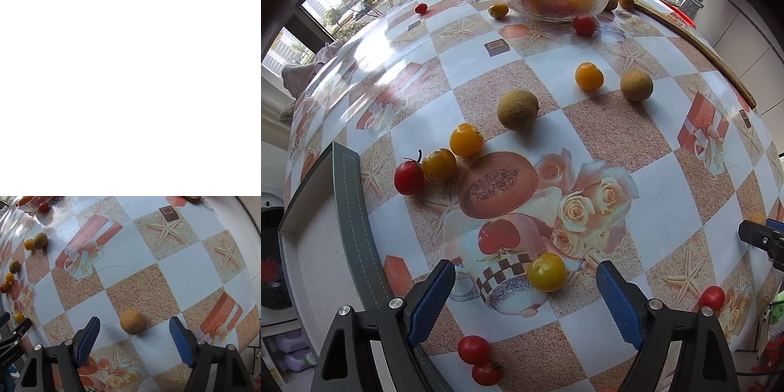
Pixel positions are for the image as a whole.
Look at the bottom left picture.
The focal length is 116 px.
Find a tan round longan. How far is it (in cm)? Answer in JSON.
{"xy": [131, 321], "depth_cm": 11.0}
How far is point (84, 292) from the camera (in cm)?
13.3
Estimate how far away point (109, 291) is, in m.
0.13
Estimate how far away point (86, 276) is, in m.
0.13
